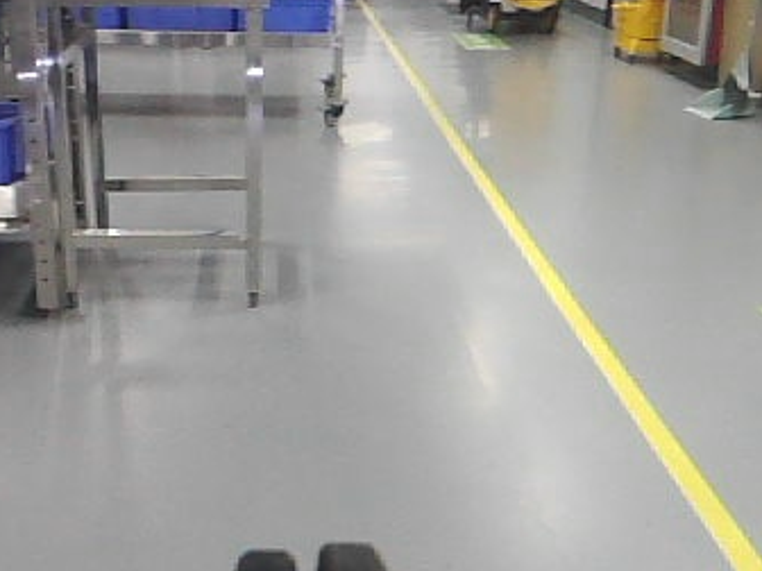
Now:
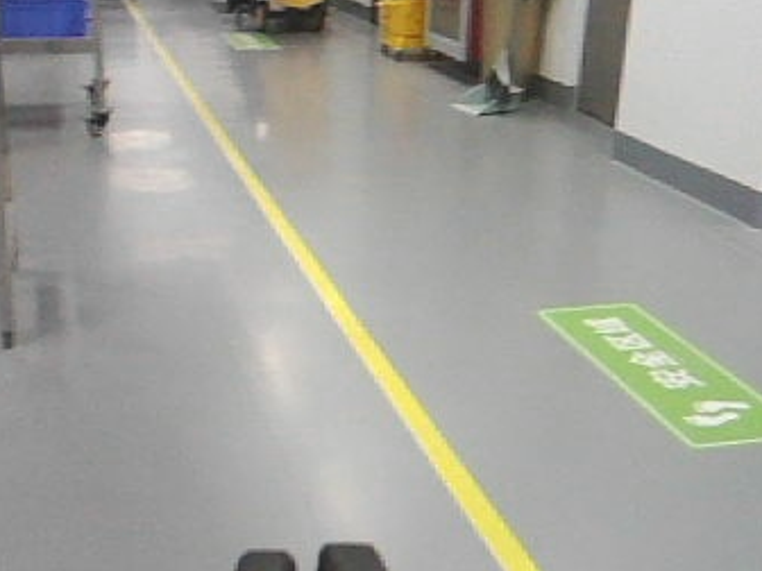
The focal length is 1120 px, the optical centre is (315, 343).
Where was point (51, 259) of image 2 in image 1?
[289, 232]
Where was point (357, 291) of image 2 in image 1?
[578, 279]
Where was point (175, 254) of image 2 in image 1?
[403, 236]
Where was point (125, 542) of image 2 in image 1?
[356, 477]
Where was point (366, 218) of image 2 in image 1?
[590, 212]
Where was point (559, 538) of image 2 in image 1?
out of view
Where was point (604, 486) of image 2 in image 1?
out of view
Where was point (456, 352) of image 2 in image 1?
[675, 341]
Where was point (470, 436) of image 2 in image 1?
[685, 417]
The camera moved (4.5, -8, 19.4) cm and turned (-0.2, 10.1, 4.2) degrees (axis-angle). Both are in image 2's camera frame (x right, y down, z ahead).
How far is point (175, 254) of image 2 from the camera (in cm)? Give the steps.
Match in image 1: (403, 236)
Lens distortion: small
Corrected for the turn = (403, 236) rotated by (0.2, -10.1, -4.2) degrees = (197, 233)
Parallax in x = 197 − 175 = 22 px
Pixels from centre = 197 − 315 = -118 px
Depth = (focal length × move right − pixels from centre × move ahead) ÷ parallax = (1120 × 4.5 − (-118) × 19.4) ÷ 22 = (5040 − (-2289.2)) ÷ 22 = 7329.2 ÷ 22 = 333.1 cm
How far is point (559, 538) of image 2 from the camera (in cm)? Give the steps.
Match in image 1: out of view, so can't triangulate
Depth by eye ≈ 187.6 cm
